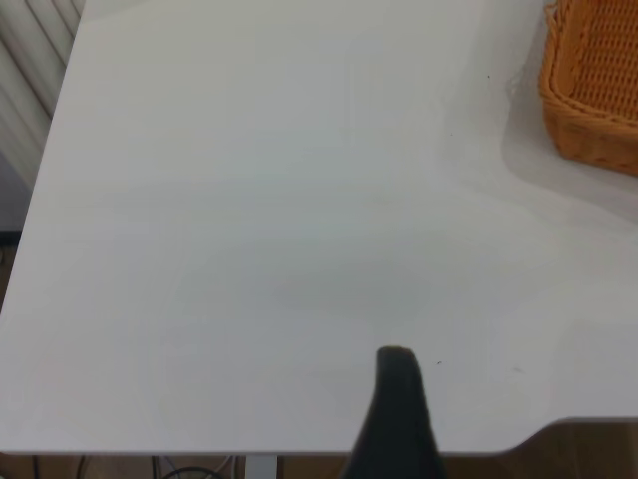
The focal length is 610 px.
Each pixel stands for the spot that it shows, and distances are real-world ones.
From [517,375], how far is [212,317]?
0.246m

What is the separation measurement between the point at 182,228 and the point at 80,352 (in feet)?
0.441

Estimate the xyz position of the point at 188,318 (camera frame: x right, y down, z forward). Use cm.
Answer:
(-11.3, 6.0, 50.7)

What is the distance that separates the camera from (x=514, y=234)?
0.526m

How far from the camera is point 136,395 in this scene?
479 mm

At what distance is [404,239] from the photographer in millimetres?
530

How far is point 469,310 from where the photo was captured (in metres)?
0.494

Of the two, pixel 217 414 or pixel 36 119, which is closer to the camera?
pixel 217 414

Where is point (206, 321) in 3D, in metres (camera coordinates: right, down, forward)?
(-0.098, 0.062, 0.505)

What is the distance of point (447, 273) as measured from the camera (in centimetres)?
51.2

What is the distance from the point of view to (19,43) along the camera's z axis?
705mm

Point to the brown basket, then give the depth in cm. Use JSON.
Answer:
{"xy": [598, 79], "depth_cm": 59.0}

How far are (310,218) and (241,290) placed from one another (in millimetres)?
91

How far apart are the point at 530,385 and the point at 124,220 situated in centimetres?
37.3

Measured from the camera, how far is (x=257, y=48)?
65.0 centimetres

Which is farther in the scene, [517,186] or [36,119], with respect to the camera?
[36,119]

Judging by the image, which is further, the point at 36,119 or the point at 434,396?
the point at 36,119

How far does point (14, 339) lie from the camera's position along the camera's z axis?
50.8 centimetres
